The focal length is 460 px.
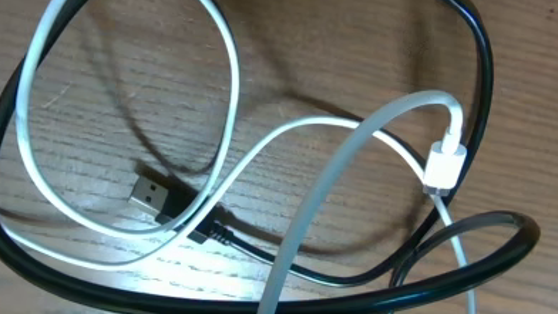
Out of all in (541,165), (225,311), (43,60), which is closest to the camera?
(225,311)

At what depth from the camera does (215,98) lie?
0.17 m

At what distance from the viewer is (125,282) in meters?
0.19

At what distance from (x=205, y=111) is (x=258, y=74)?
0.02 metres

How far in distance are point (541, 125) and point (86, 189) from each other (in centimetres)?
18.5

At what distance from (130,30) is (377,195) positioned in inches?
4.55

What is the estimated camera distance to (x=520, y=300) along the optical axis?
0.737 feet

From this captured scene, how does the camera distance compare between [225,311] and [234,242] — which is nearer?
[225,311]

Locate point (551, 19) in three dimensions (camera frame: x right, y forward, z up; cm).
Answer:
(10.3, 18.2, 5.2)

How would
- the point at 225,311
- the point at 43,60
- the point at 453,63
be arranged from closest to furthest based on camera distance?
the point at 225,311 → the point at 43,60 → the point at 453,63

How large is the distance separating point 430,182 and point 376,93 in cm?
4.3

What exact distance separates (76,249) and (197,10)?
105 mm

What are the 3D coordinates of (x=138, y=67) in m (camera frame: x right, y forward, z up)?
(-0.050, 0.164, 0.032)

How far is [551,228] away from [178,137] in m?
0.17

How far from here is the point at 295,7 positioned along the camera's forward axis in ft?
0.54

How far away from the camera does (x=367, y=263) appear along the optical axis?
0.20 metres

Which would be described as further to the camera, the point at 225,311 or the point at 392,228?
the point at 392,228

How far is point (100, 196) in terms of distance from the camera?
0.18 metres

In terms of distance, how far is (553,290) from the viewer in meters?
0.23

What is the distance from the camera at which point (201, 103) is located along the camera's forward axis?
0.17m

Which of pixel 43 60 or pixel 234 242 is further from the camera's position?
pixel 234 242

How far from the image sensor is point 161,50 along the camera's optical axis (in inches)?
6.42

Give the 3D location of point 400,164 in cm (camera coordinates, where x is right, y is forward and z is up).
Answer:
(4.9, 19.1, -0.3)
